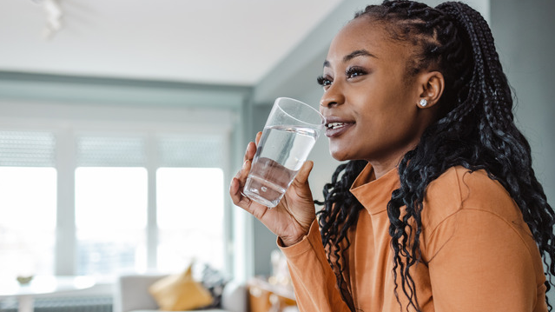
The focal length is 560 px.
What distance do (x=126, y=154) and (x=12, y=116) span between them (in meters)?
1.10

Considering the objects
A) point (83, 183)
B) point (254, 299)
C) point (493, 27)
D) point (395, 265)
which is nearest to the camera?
point (395, 265)

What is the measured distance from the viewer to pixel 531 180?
0.97 meters

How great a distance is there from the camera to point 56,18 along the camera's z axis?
3382mm

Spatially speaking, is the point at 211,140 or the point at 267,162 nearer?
the point at 267,162

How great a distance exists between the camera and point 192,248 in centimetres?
591

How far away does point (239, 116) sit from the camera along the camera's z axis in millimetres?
5985

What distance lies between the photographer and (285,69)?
441 centimetres

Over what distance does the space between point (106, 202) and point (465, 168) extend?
205 inches

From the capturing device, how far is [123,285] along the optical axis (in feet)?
16.5

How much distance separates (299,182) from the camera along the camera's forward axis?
110 centimetres

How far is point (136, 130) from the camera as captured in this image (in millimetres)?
5817

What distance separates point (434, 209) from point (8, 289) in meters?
4.15

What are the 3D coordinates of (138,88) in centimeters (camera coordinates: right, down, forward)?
(-125, -61, 508)

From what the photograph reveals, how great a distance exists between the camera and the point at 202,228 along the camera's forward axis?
5.96 metres

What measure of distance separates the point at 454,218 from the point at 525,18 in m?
1.78

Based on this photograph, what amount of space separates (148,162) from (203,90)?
110 centimetres

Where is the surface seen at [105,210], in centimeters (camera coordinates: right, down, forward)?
(-172, 55, 563)

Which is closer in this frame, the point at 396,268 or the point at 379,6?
the point at 396,268

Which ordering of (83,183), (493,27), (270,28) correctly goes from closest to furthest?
1. (493,27)
2. (270,28)
3. (83,183)

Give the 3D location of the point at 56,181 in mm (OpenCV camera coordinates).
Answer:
(-2160, 248, 5522)

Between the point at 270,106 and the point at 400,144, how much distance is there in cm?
454

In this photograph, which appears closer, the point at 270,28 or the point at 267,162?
the point at 267,162
